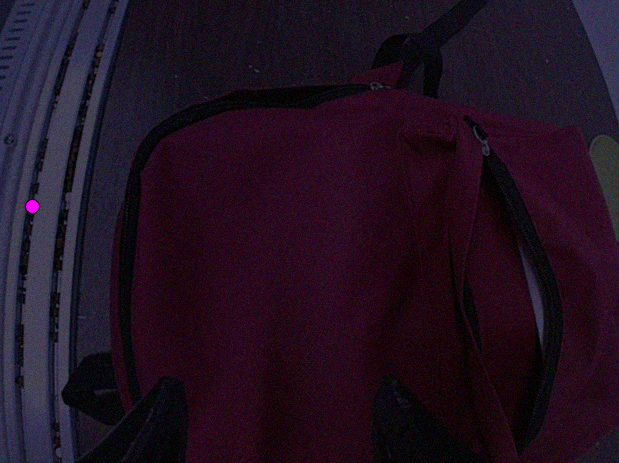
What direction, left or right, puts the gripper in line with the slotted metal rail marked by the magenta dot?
Left.
